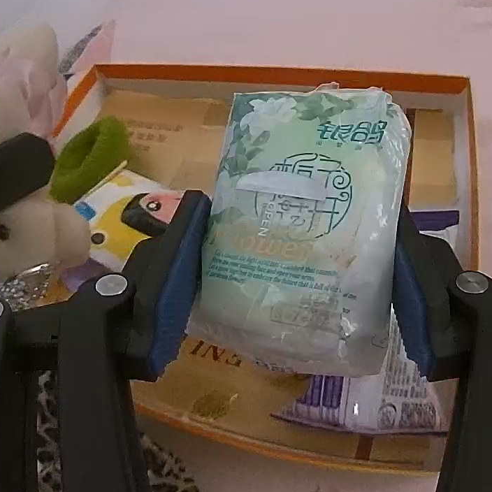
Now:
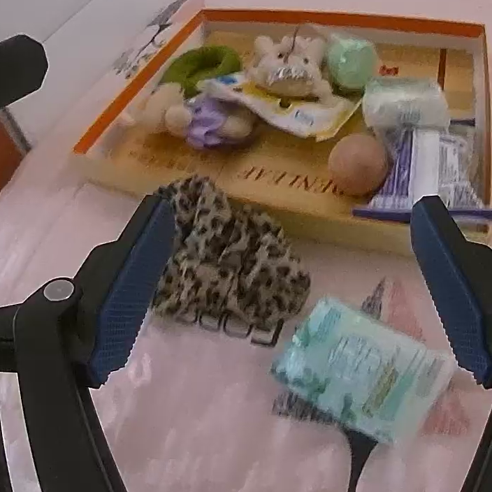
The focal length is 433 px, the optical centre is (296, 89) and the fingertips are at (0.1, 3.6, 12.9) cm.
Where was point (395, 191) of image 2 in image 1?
[322, 403]
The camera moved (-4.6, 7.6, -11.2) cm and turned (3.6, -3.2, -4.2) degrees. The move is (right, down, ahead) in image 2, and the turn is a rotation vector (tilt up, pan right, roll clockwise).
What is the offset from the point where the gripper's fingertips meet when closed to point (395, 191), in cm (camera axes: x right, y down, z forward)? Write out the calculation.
Match in image 1: (322, 403)
Lens distortion: too large to triangulate
Depth by eye ≈ 23.4 cm
Right of the camera ≈ 5.6 cm
Down from the camera ≈ 5.7 cm
From the fingertips = (right, down, depth) - fingertips = (5.6, 5.7, 23.4) - (0.1, 3.6, 12.9) = (5.5, 2.1, 10.5) cm
If I closed now, would that point be between the fingertips? no
